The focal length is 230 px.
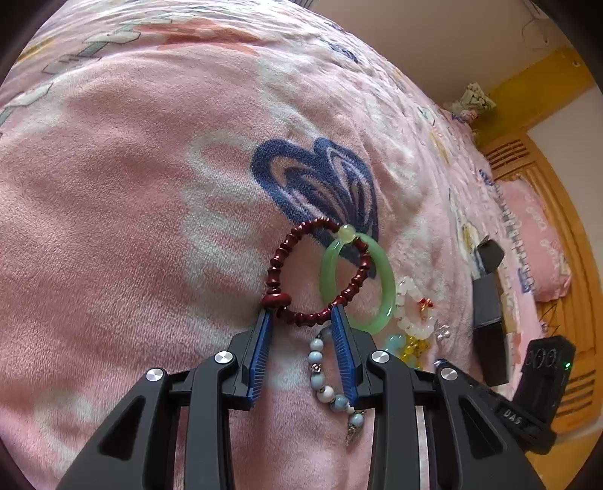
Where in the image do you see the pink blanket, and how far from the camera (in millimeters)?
(132, 245), 85 millimeters

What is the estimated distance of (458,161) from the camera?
569 mm

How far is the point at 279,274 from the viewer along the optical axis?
125mm

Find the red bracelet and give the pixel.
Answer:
(317, 273)

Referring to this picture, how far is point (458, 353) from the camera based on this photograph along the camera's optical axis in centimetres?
21.2

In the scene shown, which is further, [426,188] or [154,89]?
[426,188]

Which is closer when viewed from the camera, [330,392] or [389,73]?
[330,392]

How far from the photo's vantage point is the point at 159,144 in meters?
0.102

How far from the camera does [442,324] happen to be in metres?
0.207

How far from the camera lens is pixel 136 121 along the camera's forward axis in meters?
0.095

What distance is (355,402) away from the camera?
65 millimetres

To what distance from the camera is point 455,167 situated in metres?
0.502

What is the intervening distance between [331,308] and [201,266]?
73 millimetres

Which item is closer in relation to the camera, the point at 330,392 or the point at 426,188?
the point at 330,392

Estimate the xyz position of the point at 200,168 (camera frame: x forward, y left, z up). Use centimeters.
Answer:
(11.4, 5.5, 5.1)

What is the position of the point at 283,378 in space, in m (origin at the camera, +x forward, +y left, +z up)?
(0.107, 0.008, -0.060)

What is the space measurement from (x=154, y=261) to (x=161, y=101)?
110 mm

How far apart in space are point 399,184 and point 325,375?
20.6cm

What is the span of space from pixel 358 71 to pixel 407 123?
169 mm
